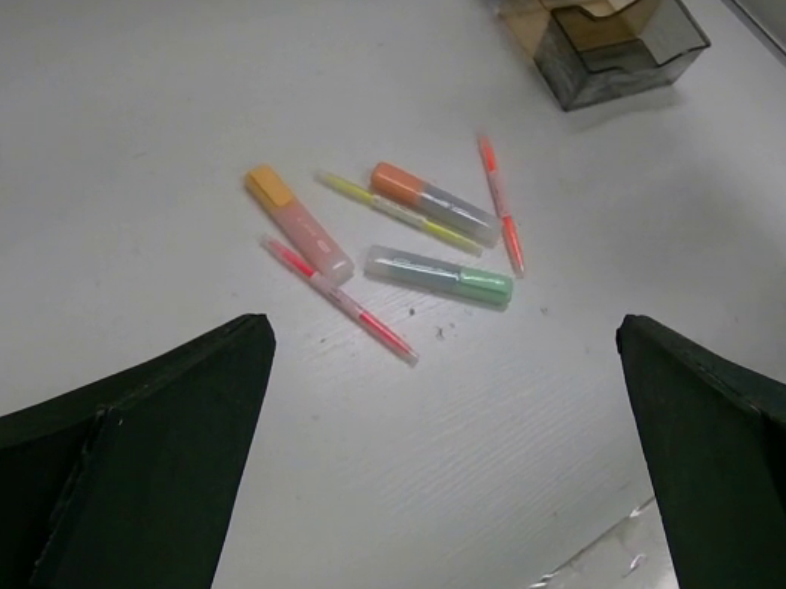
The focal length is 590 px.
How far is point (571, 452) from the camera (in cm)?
42.5
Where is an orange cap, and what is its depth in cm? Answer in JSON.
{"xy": [393, 181], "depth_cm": 48.2}
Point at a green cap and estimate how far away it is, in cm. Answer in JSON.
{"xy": [491, 288], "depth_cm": 45.9}
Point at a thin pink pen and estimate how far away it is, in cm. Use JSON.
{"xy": [287, 255], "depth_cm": 44.4}
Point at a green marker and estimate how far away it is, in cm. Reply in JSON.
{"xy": [395, 266], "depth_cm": 45.4}
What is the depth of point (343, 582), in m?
0.36
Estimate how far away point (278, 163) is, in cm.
48.6
